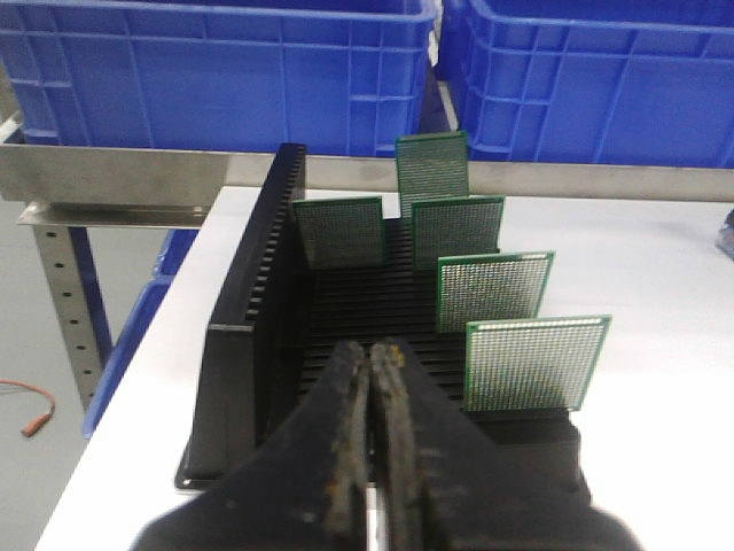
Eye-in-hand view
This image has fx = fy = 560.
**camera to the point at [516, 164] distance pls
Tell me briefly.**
The point at [516, 164] is at a depth of 600 mm.

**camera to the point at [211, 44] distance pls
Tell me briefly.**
The point at [211, 44] is at a depth of 525 mm.

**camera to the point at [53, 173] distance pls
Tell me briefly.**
The point at [53, 173] is at a depth of 600 mm.

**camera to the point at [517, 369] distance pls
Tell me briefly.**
The point at [517, 369] is at a depth of 267 mm.

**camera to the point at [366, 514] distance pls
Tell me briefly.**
The point at [366, 514] is at a depth of 80 mm.

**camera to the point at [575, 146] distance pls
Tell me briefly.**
The point at [575, 146] is at a depth of 601 mm.

